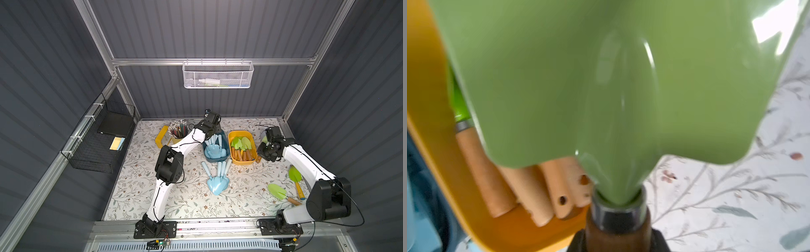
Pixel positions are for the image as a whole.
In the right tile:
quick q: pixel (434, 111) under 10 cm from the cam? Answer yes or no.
no
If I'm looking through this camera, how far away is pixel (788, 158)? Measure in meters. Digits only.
0.17
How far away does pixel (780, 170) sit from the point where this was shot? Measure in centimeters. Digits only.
17
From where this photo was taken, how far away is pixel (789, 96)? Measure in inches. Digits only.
6
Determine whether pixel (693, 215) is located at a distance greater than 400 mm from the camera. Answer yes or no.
no
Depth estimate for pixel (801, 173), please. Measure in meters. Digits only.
0.17
